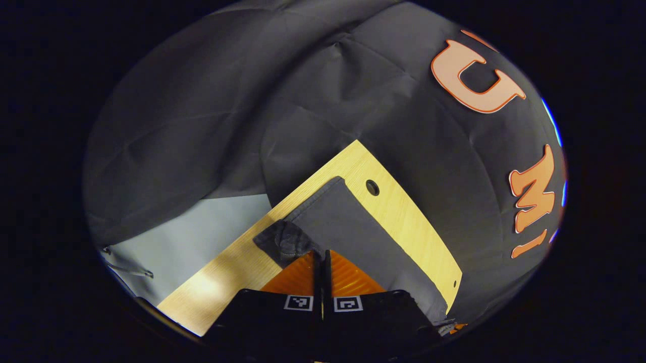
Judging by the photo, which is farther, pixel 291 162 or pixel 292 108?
pixel 291 162

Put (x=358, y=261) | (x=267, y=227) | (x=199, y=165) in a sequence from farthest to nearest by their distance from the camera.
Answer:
(x=199, y=165), (x=358, y=261), (x=267, y=227)

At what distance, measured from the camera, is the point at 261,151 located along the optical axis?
61.5 cm

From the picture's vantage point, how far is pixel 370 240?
32.2 centimetres

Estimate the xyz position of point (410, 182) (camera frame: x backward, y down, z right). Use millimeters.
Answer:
(-516, -11, 317)

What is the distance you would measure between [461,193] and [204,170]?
0.94 meters

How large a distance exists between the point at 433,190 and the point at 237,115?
69.0 cm

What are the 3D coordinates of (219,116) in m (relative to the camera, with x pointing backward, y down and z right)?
(-0.320, -0.203, -0.266)

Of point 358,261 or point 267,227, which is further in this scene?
point 358,261

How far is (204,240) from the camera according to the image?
2.121 feet

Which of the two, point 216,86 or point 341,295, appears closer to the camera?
point 341,295

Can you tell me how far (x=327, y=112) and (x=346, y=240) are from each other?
468 mm

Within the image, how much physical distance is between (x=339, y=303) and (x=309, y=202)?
226 millimetres

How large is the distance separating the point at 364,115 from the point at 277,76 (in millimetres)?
311

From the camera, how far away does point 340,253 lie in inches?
10.55

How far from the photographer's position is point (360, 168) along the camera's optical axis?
42.6cm

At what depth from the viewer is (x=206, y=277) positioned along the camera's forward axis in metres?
0.14

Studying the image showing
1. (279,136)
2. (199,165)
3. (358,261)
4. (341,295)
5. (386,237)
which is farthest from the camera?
(279,136)

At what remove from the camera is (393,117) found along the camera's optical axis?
43.6 centimetres

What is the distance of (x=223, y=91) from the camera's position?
257mm

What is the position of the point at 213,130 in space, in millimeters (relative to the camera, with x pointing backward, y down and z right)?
(-353, -172, -302)

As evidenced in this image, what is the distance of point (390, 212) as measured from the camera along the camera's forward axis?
1.360 ft

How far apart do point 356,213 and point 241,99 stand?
427 millimetres
